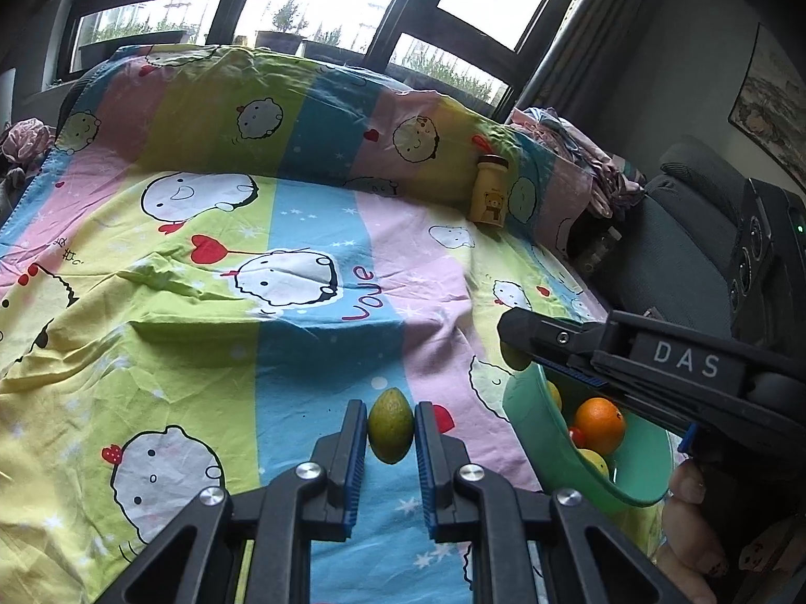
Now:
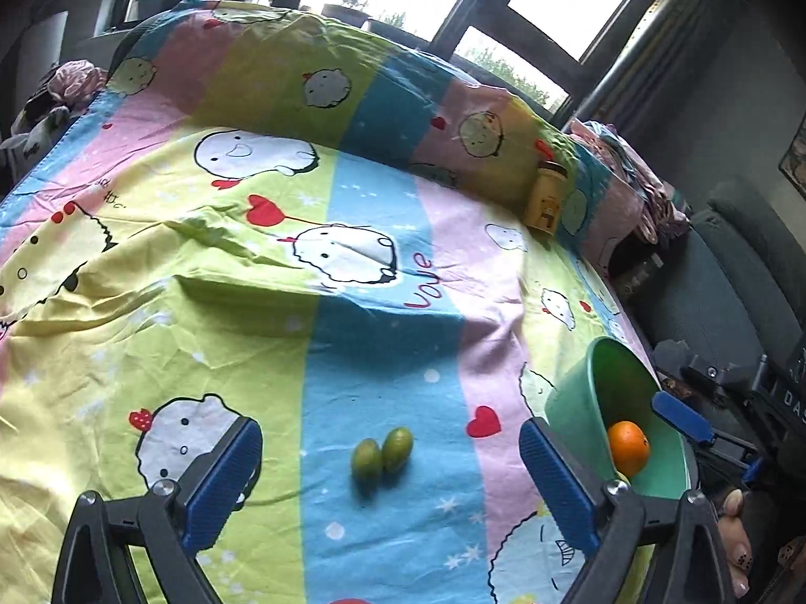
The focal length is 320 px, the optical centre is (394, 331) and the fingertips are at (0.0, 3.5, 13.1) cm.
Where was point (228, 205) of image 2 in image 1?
[173, 249]
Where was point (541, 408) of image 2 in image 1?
[496, 399]
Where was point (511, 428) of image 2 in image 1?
[465, 423]
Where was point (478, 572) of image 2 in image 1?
[452, 568]
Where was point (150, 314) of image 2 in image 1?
[111, 360]
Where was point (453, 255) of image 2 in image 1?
[395, 263]
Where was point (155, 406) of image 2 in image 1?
[123, 441]
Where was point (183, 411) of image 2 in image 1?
[148, 444]
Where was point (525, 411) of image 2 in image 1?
[478, 403]
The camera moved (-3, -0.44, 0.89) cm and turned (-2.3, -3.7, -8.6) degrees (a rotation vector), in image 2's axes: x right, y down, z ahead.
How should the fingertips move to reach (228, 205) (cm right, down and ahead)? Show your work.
In image 1: (173, 249)
Lens distortion: too large to triangulate
Depth by eye ≈ 24.0 cm
Right of the camera ≈ -14.7 cm
Down from the camera ≈ -11.1 cm
From the fingertips = (right, down, depth) - fingertips = (-14.7, -11.1, 24.0) - (0.0, 3.5, 13.1) = (-14.7, -14.6, 10.9) cm
Is that point where the fingertips would close? no
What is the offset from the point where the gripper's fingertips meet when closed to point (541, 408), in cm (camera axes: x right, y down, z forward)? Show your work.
In image 1: (496, 399)
Lens distortion: too large to triangulate
Depth by eye ≈ 23.6 cm
Right of the camera ≈ 11.9 cm
Down from the camera ≈ 6.3 cm
From the fingertips = (right, down, depth) - fingertips = (11.9, 6.3, 23.6) - (0.0, 3.5, 13.1) = (11.9, 2.8, 10.5) cm
Is that point where the fingertips would close? no
